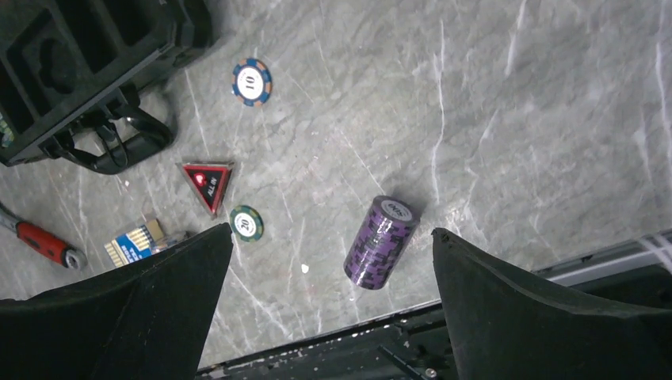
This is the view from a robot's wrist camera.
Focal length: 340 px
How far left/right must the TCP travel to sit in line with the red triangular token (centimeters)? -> Left 13.1 centimeters
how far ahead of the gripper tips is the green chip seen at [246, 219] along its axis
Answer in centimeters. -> Approximately 11.9 centimeters
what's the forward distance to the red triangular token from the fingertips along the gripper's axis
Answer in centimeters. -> Approximately 15.0 centimeters
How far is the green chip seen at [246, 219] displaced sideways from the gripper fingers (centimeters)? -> Left 9.3 centimeters
